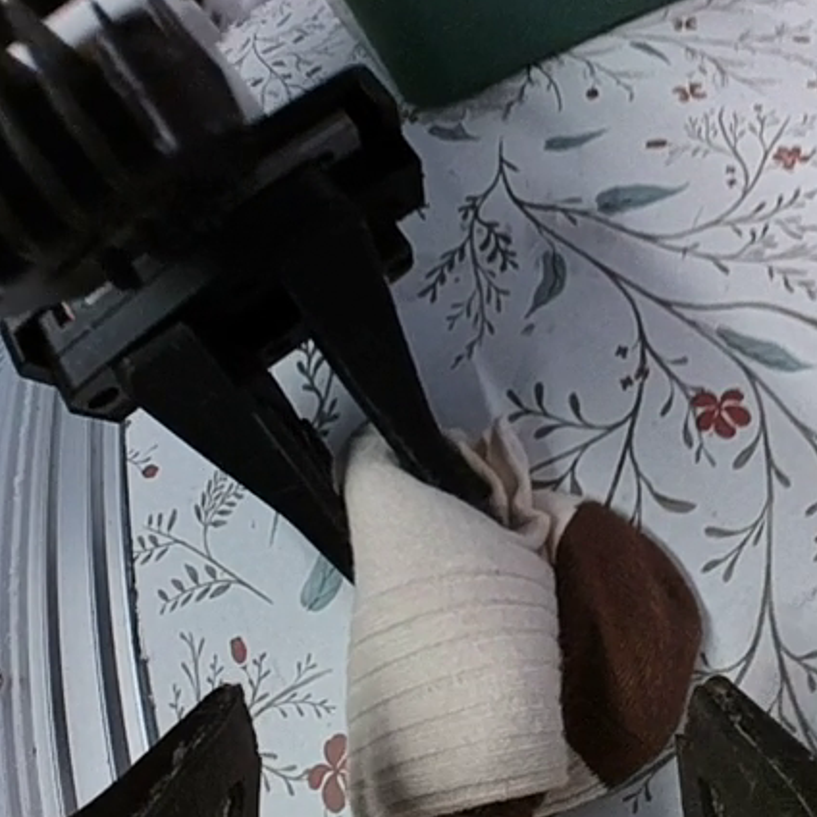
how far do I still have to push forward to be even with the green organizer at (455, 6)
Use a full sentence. Looking down the gripper's axis, the fingertips are behind the green organizer by 22.6 cm.
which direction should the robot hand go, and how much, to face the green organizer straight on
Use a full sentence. To aim the arm at the green organizer, jog it 0.3 cm left and 12.6 cm up.
